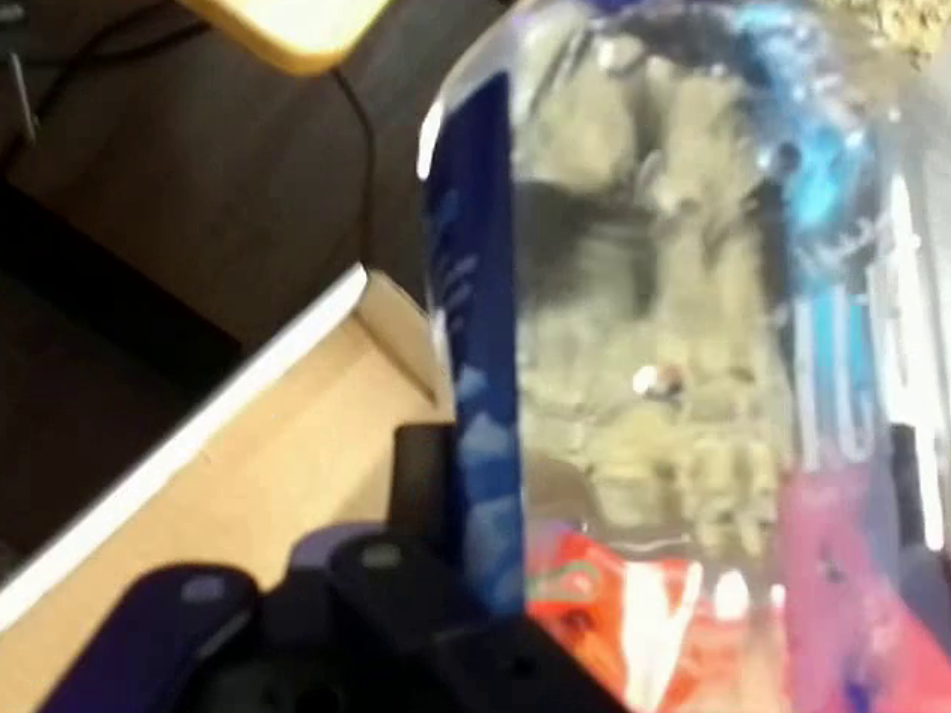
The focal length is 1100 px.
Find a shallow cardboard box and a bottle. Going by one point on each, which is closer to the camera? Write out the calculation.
Shallow cardboard box: pixel (266, 471), depth ≈ 40.9 cm
Bottle: pixel (681, 297), depth ≈ 13.7 cm
Comparison: 13.7 < 40.9
Answer: bottle
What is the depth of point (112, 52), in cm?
134.0
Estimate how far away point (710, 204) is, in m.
0.140
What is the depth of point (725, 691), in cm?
12.8
